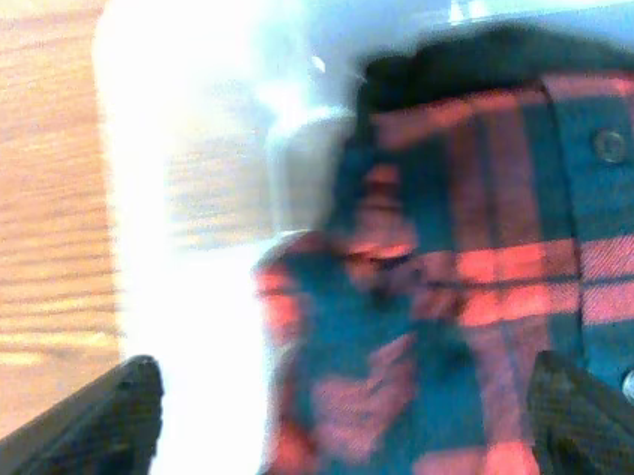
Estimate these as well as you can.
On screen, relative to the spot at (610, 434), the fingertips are higher.
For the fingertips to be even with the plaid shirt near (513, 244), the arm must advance 7cm.
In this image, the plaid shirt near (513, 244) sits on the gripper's right.
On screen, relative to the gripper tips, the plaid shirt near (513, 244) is higher.
